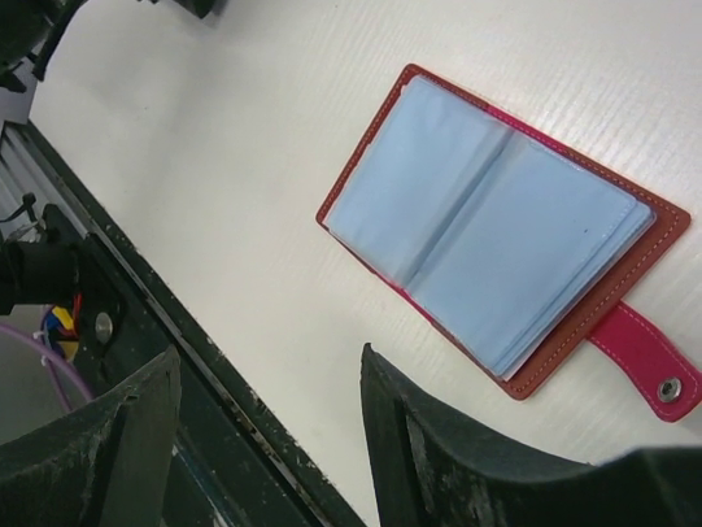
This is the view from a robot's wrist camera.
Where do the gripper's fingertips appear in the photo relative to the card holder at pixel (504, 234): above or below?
below
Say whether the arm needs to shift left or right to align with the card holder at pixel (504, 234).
right
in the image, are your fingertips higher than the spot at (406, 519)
yes
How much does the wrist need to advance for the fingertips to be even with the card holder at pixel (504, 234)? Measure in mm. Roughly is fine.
93
